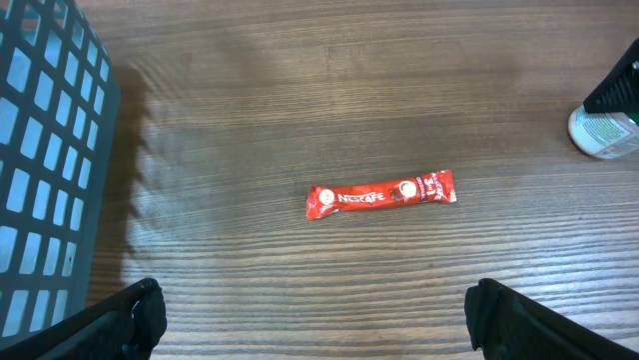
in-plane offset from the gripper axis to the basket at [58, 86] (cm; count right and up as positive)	-19.6, 3.0
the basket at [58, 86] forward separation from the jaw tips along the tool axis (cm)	17.7
